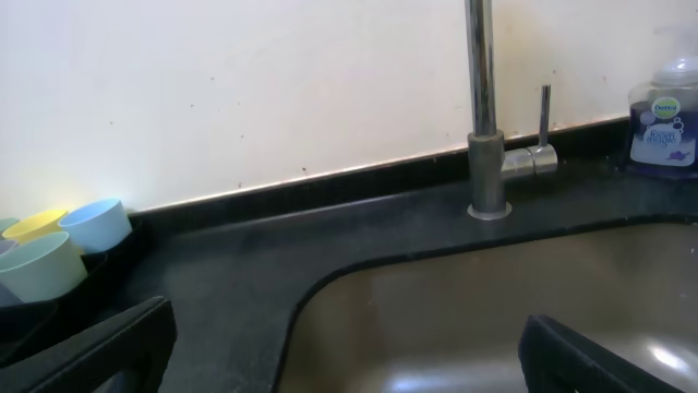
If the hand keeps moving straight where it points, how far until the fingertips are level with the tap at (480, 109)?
29.2 centimeters

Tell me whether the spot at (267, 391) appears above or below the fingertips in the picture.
below

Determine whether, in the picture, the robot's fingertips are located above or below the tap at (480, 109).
below

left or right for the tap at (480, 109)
right

